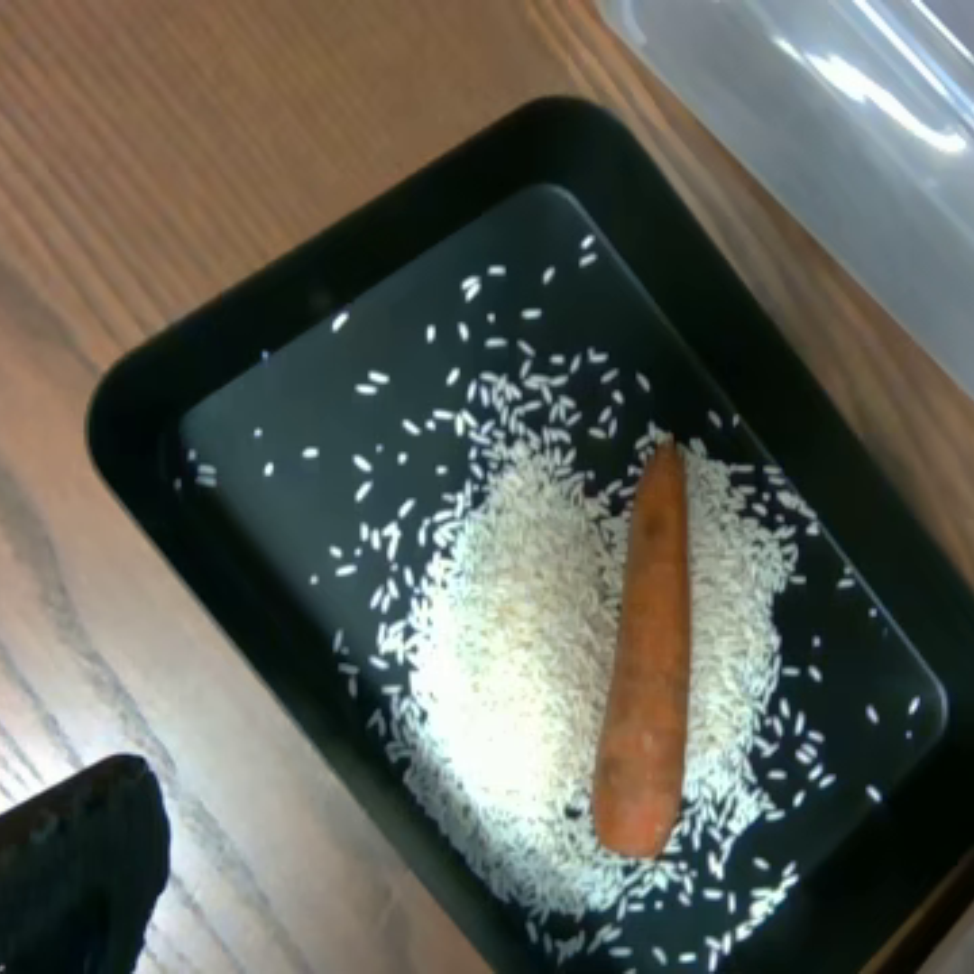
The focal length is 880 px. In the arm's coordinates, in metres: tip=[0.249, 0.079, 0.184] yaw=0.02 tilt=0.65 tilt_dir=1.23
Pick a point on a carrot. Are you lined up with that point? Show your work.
Carrot: at (642, 650)
Spot straight below the gripper: (417, 678)
Offset right in the picture: about 0.066 m
Offset up in the picture: about 0.010 m
Picture right, in the arm's axes = (cos(yaw), sin(yaw)) = (cos(0.02), sin(0.02)) = (1.000, 0.020)
Picture up, in the arm's axes = (-sin(yaw), cos(yaw)) = (-0.020, 1.000)
Move = offset right * picture right + offset up * picture up = 0.066 * (1.000, 0.020) + 0.010 * (-0.020, 1.000) = (0.066, 0.011) m
New position = tip + move = (0.249, 0.079) + (0.066, 0.011) = (0.315, 0.090) m
Length of the move = sqrt(0.066^2 + 0.011^2) = 0.067 m
Lined up (within 0.02 m)? 0.067 >= 0.02, so no
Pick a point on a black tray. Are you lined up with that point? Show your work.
Black tray: at (220, 461)
Spot straight below the gripper: (417, 678)
Offset right in the picture: about -0.063 m
Offset up in the picture: about 0.066 m
Picture right, in the arm's axes = (cos(yaw), sin(yaw)) = (cos(0.02), sin(0.02)) = (1.000, 0.020)
Picture up, in the arm's axes = (-sin(yaw), cos(yaw)) = (-0.020, 1.000)
Move = offset right * picture right + offset up * picture up = -0.063 * (1.000, 0.020) + 0.066 * (-0.020, 1.000) = (-0.064, 0.065) m
New position = tip + move = (0.249, 0.079) + (-0.064, 0.065) = (0.185, 0.144) m
Length of the move = sqrt((-0.064)^2 + 0.065^2) = 0.091 m
Lined up (within 0.02 m)? 0.091 >= 0.02, so no
